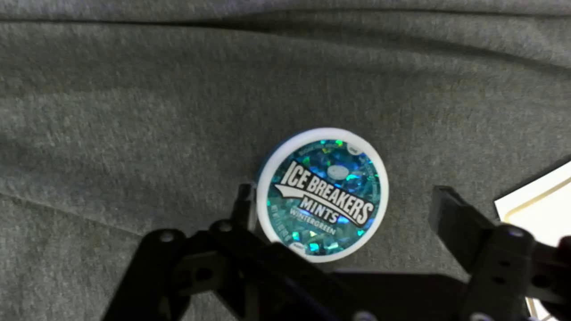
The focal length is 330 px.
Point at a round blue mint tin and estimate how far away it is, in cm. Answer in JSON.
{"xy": [322, 197], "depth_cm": 19.3}
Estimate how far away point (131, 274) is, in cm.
9.2
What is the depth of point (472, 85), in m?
0.22
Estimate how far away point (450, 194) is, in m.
0.15
